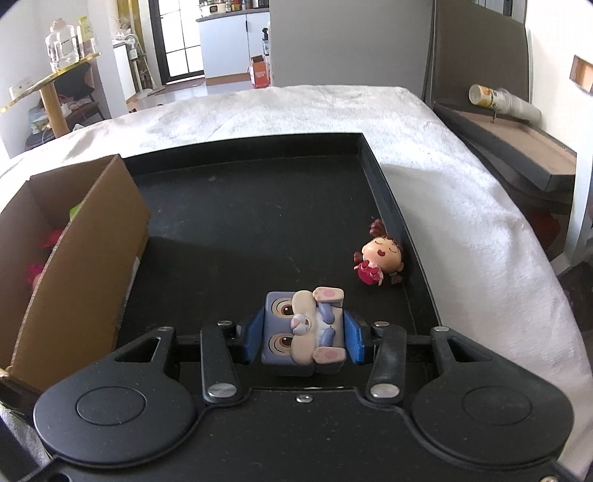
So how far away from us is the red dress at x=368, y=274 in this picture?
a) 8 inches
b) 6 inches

a

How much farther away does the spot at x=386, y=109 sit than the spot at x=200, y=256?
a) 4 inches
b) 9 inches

b

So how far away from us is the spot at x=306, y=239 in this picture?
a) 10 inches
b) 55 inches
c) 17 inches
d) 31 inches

a

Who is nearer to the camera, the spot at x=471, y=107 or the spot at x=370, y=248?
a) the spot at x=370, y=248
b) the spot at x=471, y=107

a

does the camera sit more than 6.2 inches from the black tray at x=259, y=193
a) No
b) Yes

b

